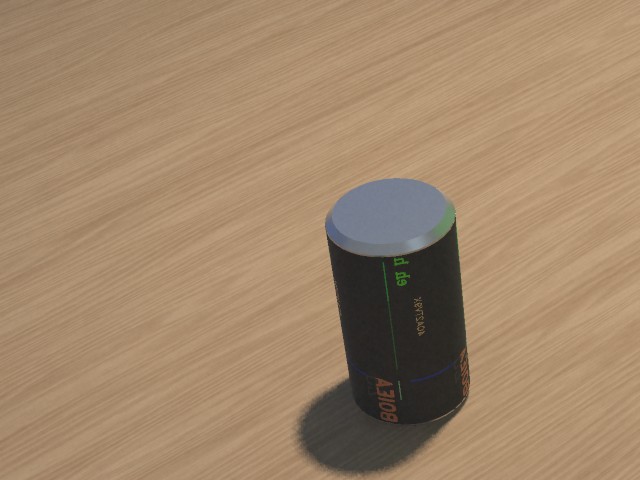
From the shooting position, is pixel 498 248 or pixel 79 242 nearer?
pixel 498 248

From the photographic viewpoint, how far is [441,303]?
63.8 cm

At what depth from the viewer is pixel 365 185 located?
65.7 centimetres

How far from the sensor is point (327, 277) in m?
0.800

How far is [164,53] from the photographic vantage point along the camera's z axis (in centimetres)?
109.1

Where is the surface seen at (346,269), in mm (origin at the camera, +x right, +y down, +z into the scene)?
(13, 15, 629)

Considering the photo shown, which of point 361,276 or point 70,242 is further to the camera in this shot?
point 70,242

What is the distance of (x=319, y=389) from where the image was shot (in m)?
0.716

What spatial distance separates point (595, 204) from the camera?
825 millimetres

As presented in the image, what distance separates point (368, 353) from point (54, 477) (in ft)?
0.611

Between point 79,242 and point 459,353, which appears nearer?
point 459,353

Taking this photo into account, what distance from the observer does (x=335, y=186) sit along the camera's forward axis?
2.902 feet

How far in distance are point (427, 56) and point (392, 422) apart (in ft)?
1.398

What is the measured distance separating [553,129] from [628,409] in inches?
11.45

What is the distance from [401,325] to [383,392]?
1.93 inches

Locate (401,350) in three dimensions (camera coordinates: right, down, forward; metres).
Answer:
(0.042, 0.057, 0.646)

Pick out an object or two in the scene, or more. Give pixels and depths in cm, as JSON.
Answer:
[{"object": "can", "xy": [400, 299], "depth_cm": 62.7}]

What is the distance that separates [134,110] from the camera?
101.5cm
